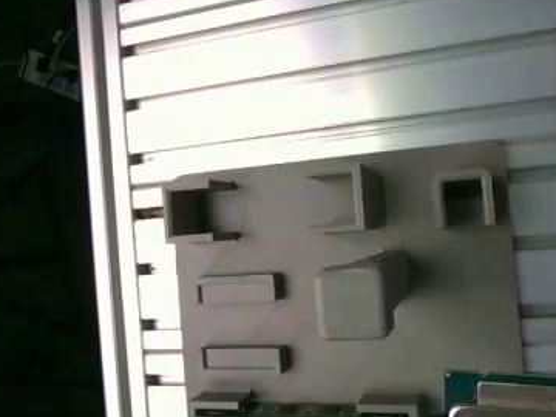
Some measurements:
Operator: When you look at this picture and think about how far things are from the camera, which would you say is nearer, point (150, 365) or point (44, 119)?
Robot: Point (150, 365)
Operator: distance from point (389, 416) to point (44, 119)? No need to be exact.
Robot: Approx. 119 centimeters
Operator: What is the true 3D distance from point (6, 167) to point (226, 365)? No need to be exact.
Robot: Approx. 115 centimeters
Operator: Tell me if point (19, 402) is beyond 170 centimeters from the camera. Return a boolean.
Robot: False
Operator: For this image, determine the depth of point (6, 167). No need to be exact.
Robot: Approx. 137 centimeters
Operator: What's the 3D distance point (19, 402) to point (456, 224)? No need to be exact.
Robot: Approx. 126 centimeters
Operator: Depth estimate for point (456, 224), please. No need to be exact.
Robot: Approx. 35 centimeters
